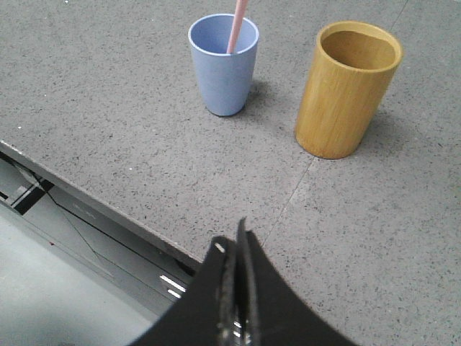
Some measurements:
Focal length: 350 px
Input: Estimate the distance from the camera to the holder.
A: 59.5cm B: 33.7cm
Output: B: 33.7cm
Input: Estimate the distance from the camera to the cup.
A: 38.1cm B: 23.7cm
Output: A: 38.1cm
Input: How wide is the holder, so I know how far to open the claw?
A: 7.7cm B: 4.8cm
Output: A: 7.7cm
